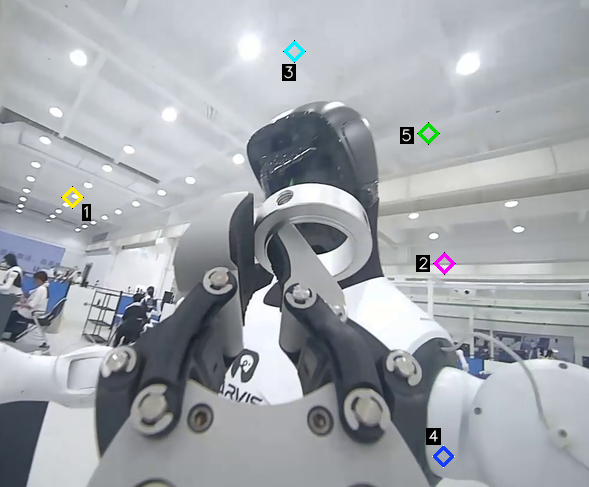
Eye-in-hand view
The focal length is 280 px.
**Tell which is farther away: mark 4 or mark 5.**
mark 5

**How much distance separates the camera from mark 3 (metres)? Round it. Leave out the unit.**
4.4

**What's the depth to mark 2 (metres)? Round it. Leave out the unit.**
8.4

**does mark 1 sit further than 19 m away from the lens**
no

